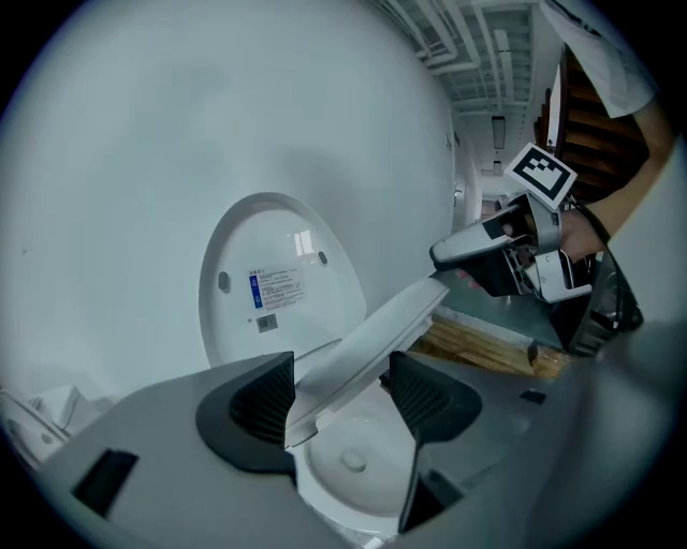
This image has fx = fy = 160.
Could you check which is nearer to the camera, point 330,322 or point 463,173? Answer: Point 330,322
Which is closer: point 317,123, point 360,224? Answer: Point 317,123
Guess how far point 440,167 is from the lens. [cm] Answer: 120 centimetres
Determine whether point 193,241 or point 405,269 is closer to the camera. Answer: Point 193,241
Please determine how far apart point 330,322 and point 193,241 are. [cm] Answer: 43 centimetres
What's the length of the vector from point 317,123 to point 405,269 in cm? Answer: 94 centimetres
